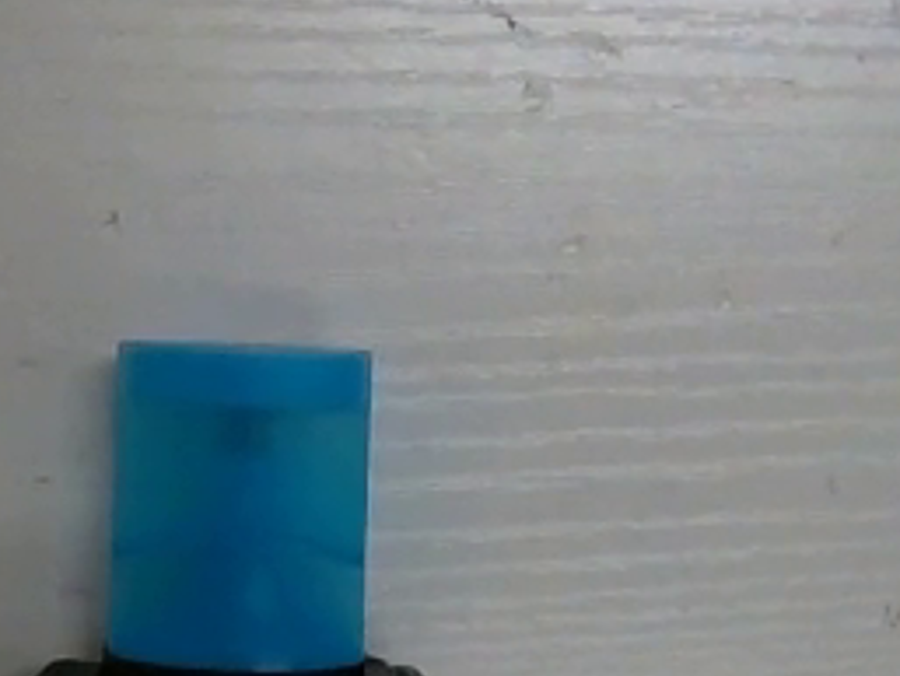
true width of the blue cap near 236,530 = 2.6 cm.
